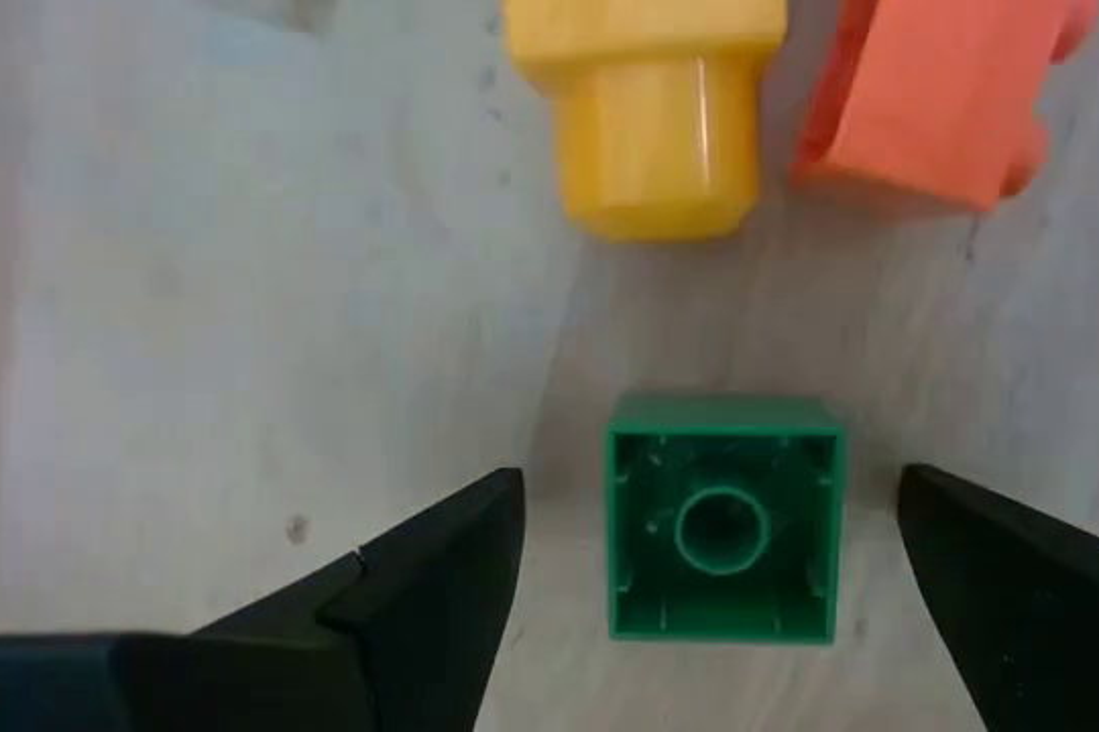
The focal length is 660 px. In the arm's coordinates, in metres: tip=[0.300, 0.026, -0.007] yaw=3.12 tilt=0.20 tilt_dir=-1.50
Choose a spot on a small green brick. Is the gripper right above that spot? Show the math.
Small green brick: at (723, 517)
Spot straight below the gripper: (707, 487)
Offset right in the image ≈ 0.001 m
Offset up in the image ≈ 0.002 m
Image right, in the arm's axes = (cos(yaw), sin(yaw)) = (cos(3.12), sin(3.12)) = (-1.000, 0.022)
Image up, in the arm's axes = (-sin(yaw), cos(yaw)) = (-0.022, -1.000)
Move = offset right · image right + offset up · image up = 0.001 · (-1.000, 0.022) + 0.002 · (-0.022, -1.000) = (-0.001, -0.002) m
Target = tip + move = (0.300, 0.026) + (-0.001, -0.002) = (0.299, 0.024) m
Length of the move = √((-0.001)² + (-0.002)²) = 0.002 m
Lined up (within 0.02 m)? 0.002 < 0.02, so yes
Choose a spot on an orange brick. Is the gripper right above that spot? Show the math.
Orange brick: at (937, 92)
Spot straight below the gripper: (707, 487)
Offset right in the image ≈ 0.021 m
Offset up in the image ≈ 0.054 m
Image right, in the arm's axes = (cos(yaw), sin(yaw)) = (cos(3.12), sin(3.12)) = (-1.000, 0.022)
Image up, in the arm's axes = (-sin(yaw), cos(yaw)) = (-0.022, -1.000)
Move = offset right · image right + offset up · image up = 0.021 · (-1.000, 0.022) + 0.054 · (-0.022, -1.000) = (-0.022, -0.054) m
Target = tip + move = (0.300, 0.026) + (-0.022, -0.054) = (0.278, -0.028) m
Length of the move = √((-0.022)² + (-0.054)²) = 0.058 m
Lined up (within 0.02 m)? 0.058 ≥ 0.02, so no
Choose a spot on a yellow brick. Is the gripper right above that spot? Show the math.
Yellow brick: at (652, 102)
Spot straight below the gripper: (707, 487)
Offset right in the image ≈ -0.008 m
Offset up in the image ≈ 0.054 m
Image right, in the arm's axes = (cos(yaw), sin(yaw)) = (cos(3.12), sin(3.12)) = (-1.000, 0.022)
Image up, in the arm's axes = (-sin(yaw), cos(yaw)) = (-0.022, -1.000)
Move = offset right · image right + offset up · image up = -0.008 · (-1.000, 0.022) + 0.054 · (-0.022, -1.000) = (0.007, -0.054) m
Target = tip + move = (0.300, 0.026) + (0.007, -0.054) = (0.307, -0.028) m
Length of the move = √(0.007² + (-0.054)²) = 0.054 m
Lined up (within 0.02 m)? 0.054 ≥ 0.02, so no
